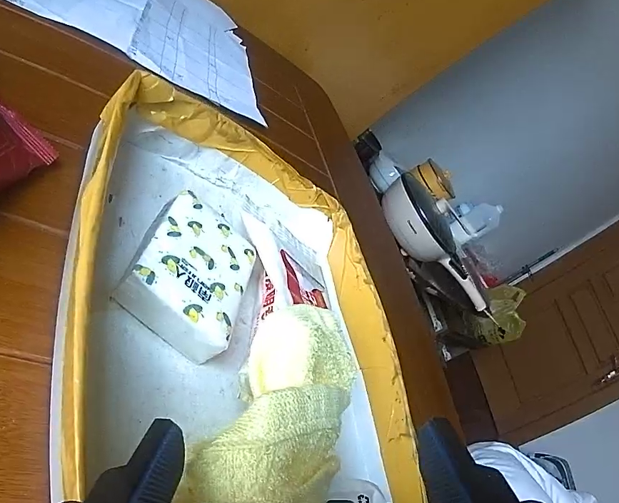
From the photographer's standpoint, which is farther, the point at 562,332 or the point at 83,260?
the point at 562,332

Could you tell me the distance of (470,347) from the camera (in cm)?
201.4

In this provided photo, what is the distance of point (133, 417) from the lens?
154 millimetres

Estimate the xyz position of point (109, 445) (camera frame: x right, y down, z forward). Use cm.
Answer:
(-7.5, 7.0, 13.9)

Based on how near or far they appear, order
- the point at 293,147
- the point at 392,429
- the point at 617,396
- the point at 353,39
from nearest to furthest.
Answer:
the point at 392,429 < the point at 293,147 < the point at 353,39 < the point at 617,396

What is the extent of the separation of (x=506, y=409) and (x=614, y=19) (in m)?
2.329

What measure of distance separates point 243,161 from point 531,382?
2.771 meters

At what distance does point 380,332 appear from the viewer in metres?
0.271

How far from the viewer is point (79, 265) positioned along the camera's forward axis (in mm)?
122

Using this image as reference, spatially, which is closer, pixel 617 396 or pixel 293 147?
pixel 293 147

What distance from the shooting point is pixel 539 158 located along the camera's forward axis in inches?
72.04

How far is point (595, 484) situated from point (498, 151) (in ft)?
6.664

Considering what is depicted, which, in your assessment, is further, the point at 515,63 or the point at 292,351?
the point at 515,63

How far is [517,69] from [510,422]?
83.57 inches

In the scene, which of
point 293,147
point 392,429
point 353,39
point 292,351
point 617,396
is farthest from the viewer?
point 617,396

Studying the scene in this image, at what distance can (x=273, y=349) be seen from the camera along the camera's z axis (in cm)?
17.5

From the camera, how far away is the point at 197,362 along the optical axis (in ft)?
0.634

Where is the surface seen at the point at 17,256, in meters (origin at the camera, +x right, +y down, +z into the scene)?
(-0.122, -0.002, 0.156)

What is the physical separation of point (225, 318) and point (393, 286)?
27.8cm

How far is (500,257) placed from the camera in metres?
2.393

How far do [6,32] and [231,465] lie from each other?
0.298m

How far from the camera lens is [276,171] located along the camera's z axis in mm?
294

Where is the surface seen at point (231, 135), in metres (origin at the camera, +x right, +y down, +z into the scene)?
(-0.047, -0.072, 0.263)
